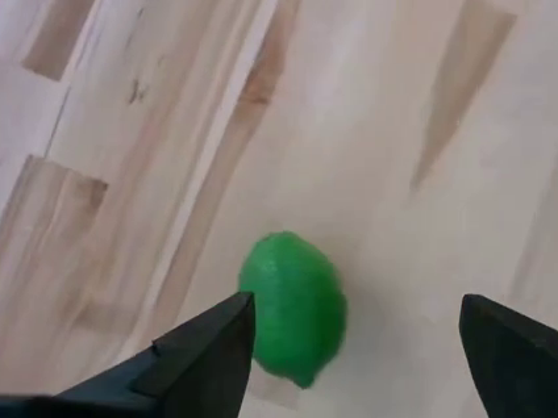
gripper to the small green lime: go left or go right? left
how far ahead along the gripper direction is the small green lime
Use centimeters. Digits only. 5.4
